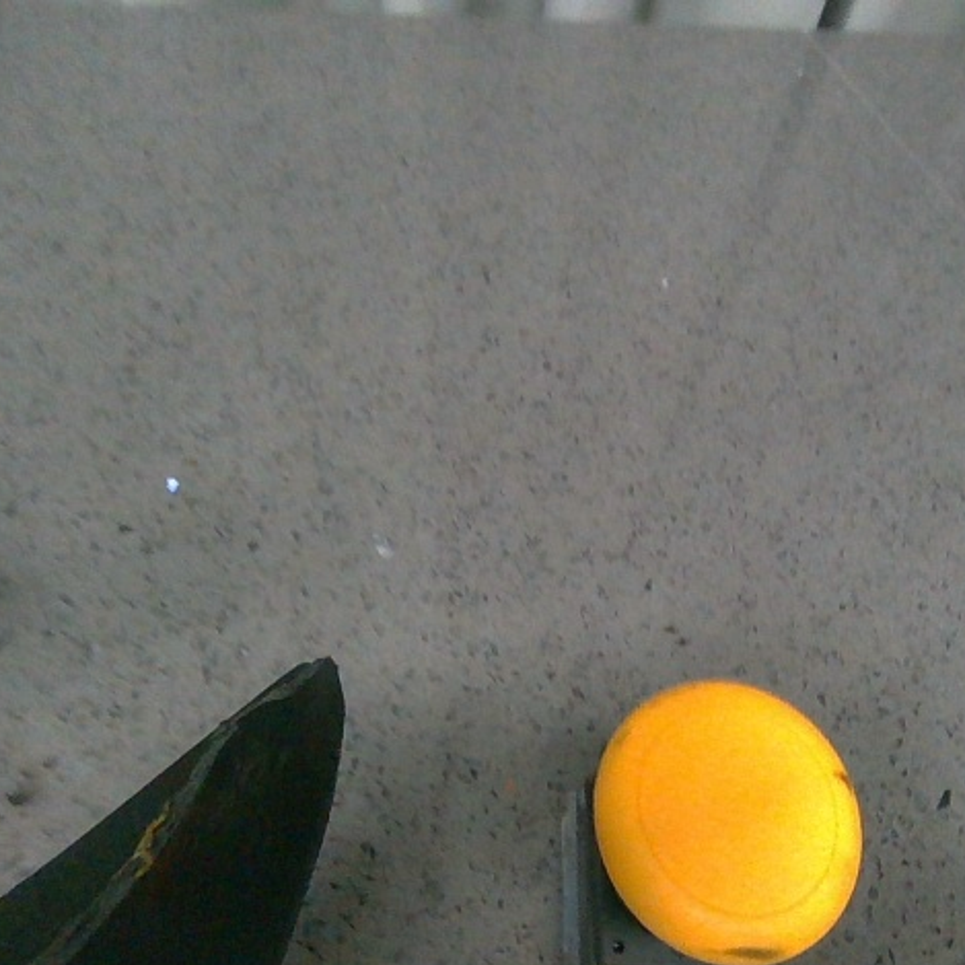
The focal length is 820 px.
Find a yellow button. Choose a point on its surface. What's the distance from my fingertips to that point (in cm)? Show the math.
Where the fingertips would meet: pixel (663, 679), depth ≈ 10.2 cm
Yellow button: pixel (727, 821), depth ≈ 10.5 cm
Forward = object depth - fingertip depth = 10.5 - 10.2 = 0.3 cm
Right of the fingertips ≈ 0.8 cm
Down from the fingertips ≈ 1.9 cm
Distance = √(forward² + right² + down²) = √(0.3² + 0.8² + 1.9²) = 2.1 cm
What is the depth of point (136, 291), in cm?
25.4
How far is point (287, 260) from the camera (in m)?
0.276
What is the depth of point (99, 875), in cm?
6.5
